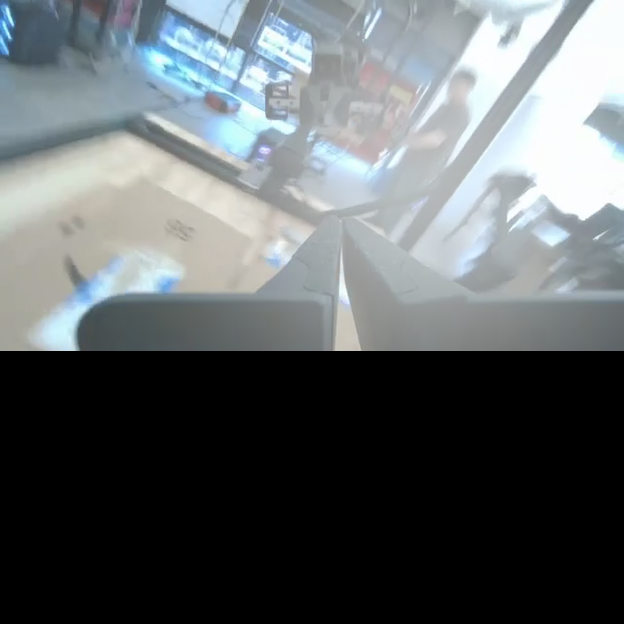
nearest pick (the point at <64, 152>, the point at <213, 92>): the point at <64, 152>
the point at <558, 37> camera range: 596 mm
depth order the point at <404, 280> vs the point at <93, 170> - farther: the point at <93, 170>
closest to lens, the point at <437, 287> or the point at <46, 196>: the point at <437, 287>
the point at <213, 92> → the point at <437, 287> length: 4595 mm
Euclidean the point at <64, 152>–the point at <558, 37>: 934 mm
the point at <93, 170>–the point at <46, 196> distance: 111 mm
